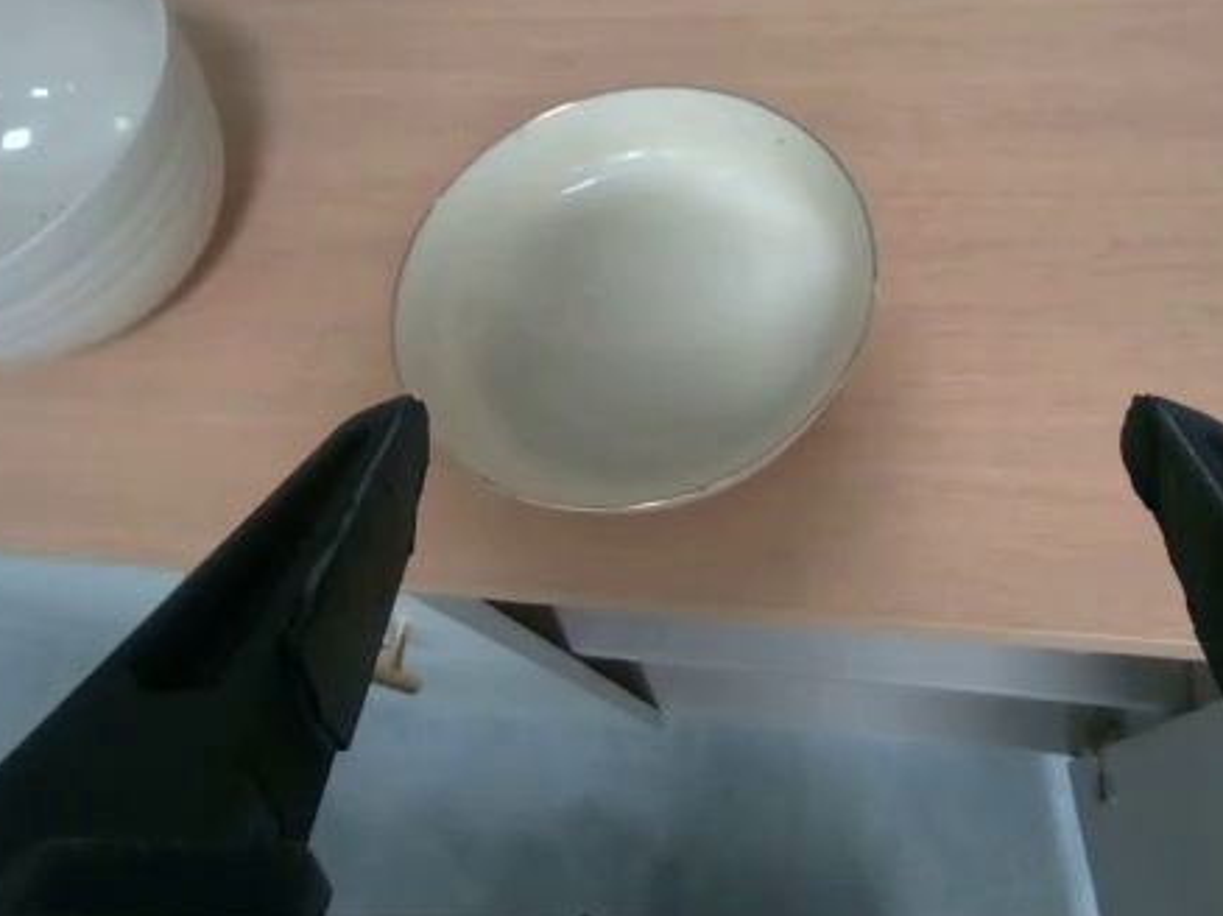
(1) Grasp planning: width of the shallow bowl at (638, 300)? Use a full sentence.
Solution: The true width of the shallow bowl at (638, 300) is 0.140 metres.
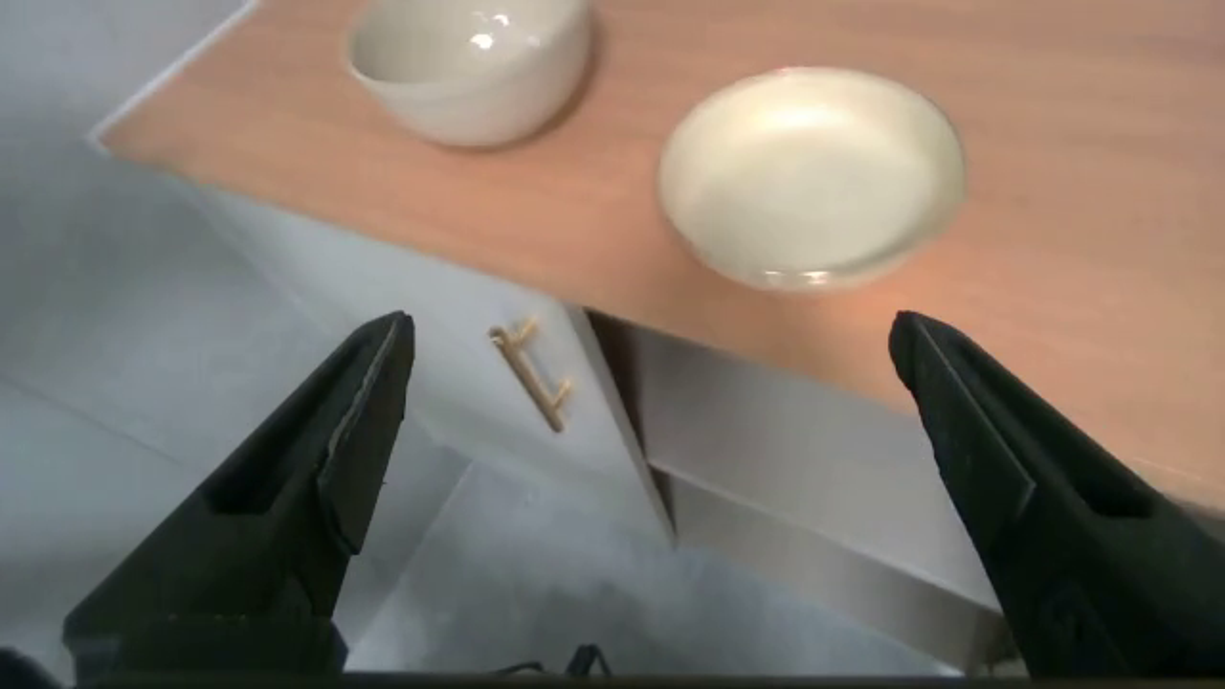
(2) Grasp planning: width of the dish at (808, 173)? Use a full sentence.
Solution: The true width of the dish at (808, 173) is 0.143 metres.
